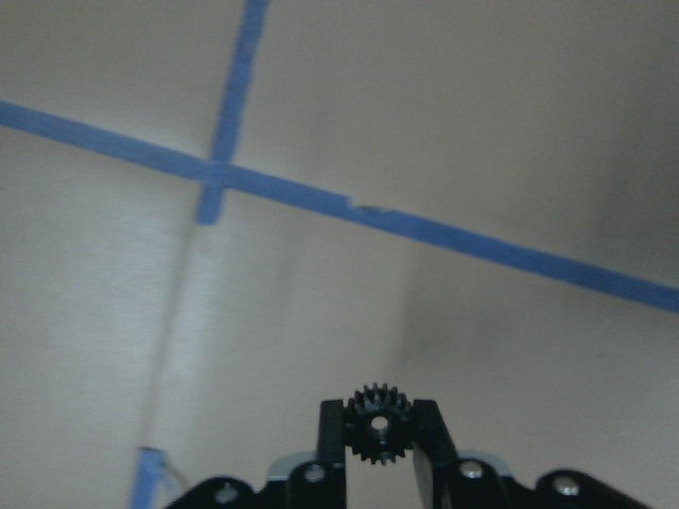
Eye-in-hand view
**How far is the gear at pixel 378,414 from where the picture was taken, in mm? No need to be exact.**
Looks like 141 mm.

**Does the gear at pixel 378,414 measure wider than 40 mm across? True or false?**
False

